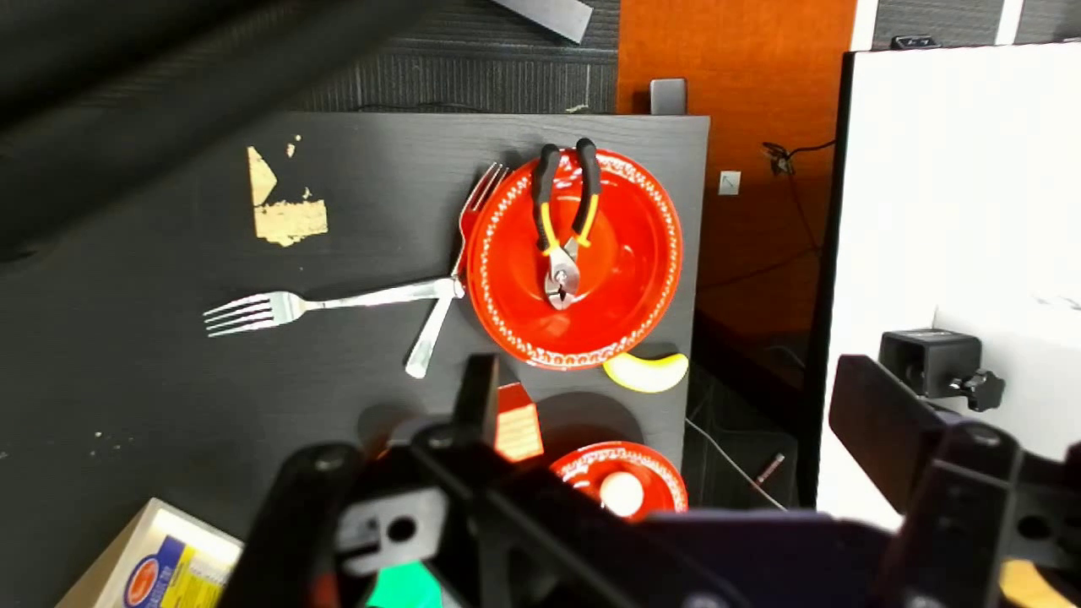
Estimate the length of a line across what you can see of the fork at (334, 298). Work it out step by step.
Actual span ≈ 19.2 cm
Opposite edges: (203, 320), (456, 279)
Span in pixels = √((456 - 203)² + (320 - 279)²) = 256 px
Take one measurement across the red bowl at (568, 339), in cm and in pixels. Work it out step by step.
Actual span ≈ 18.0 cm
Opposite edges: (467, 279), (682, 245)
Span in pixels = √((682 - 467)² + (279 - 245)²) = 218 px
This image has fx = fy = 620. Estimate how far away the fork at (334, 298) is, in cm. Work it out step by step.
Distance from the camera = focal length · actual span / span in pixels = 620 · 19.2 / 256 = 46.5 cm
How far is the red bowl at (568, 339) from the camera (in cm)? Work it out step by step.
Distance from the camera = focal length · actual span / span in pixels = 620 · 18.0 / 218 = 51.2 cm
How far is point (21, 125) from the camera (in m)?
0.399
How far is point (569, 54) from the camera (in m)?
1.260
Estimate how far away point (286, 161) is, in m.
0.451
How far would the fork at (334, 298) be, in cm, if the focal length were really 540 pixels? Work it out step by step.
Distance from the camera = focal length · actual span / span in pixels = 540 · 19.2 / 256 = 40.5 cm
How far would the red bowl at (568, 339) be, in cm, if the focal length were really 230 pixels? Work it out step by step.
Distance from the camera = focal length · actual span / span in pixels = 230 · 18.0 / 218 = 19.0 cm
